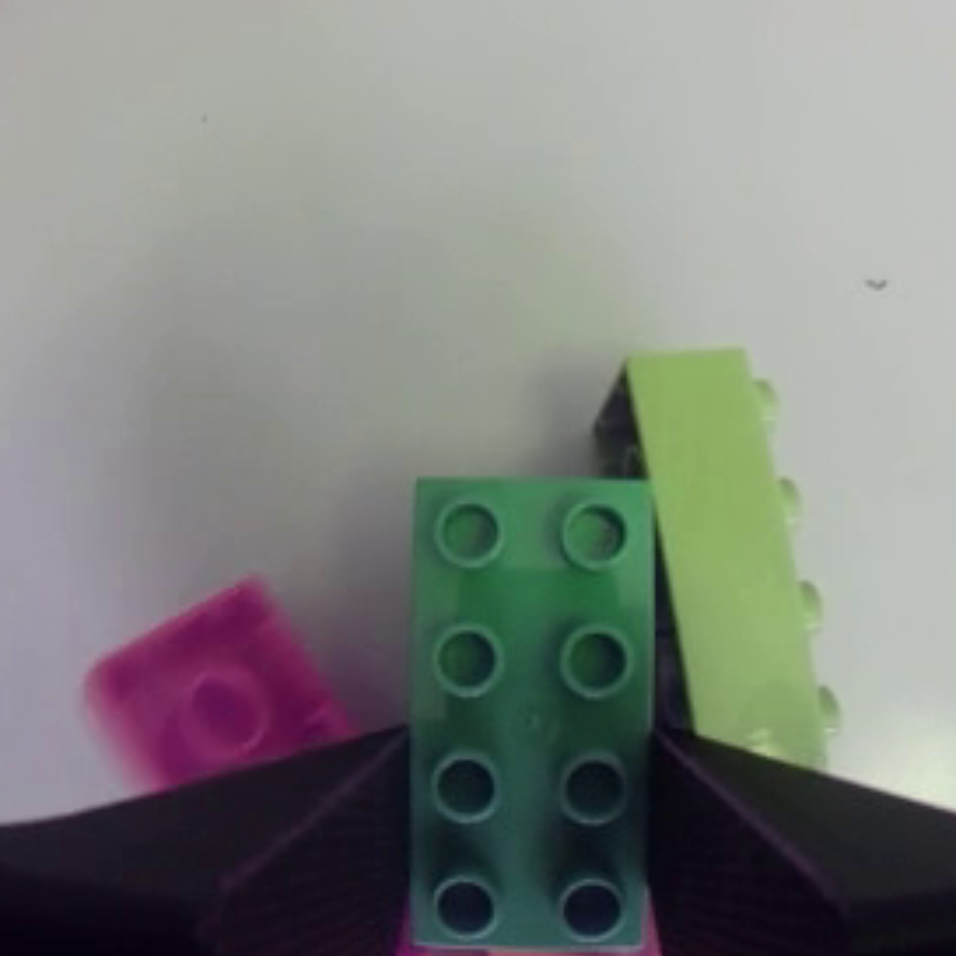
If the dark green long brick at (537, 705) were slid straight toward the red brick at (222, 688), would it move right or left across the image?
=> Left.
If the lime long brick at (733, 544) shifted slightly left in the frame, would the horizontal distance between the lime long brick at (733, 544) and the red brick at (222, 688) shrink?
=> Yes.
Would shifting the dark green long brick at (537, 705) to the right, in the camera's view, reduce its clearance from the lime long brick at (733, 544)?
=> Yes.
